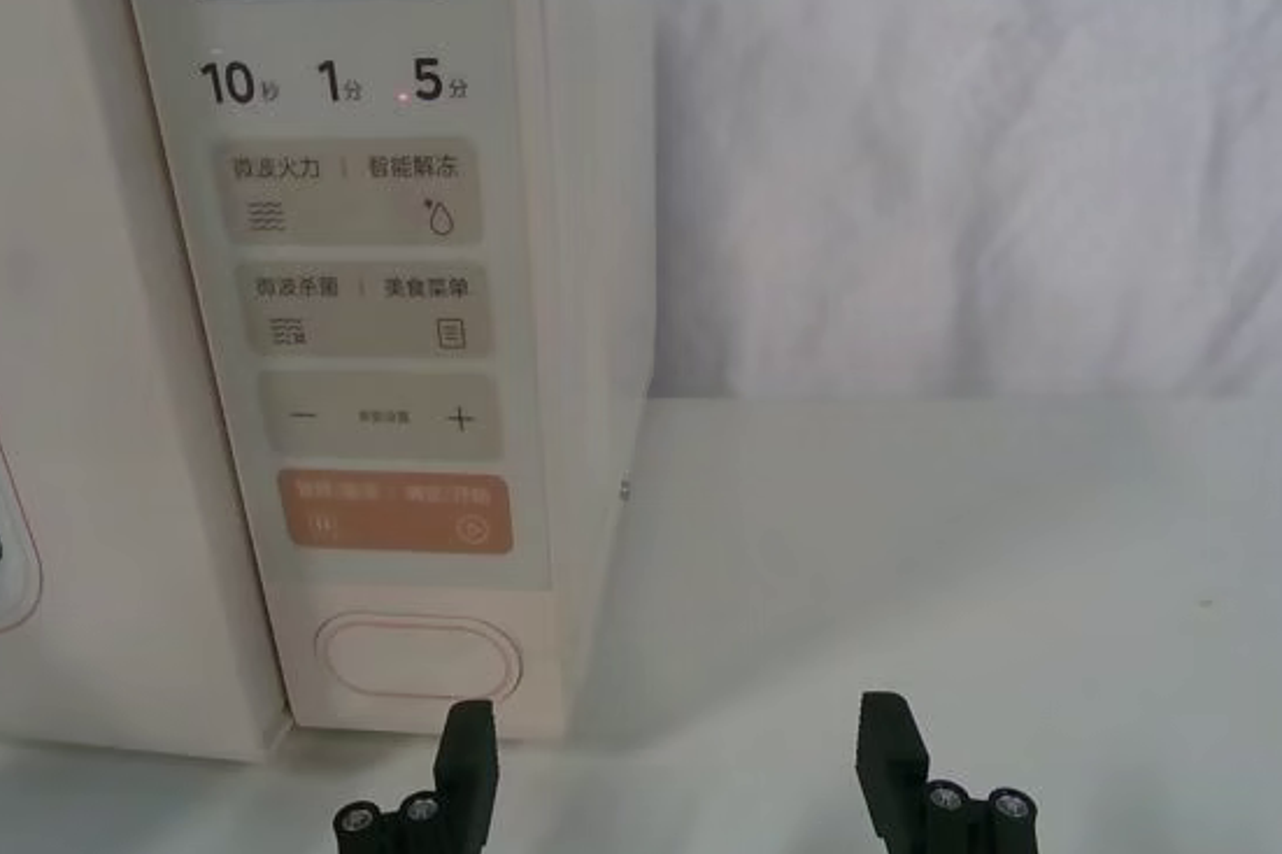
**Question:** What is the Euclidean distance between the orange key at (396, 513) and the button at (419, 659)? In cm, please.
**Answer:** 4.6

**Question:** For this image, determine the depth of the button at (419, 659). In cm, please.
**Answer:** 24.5

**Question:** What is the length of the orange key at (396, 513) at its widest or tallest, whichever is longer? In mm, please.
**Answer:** 58

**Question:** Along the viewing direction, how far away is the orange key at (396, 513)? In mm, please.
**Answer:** 225

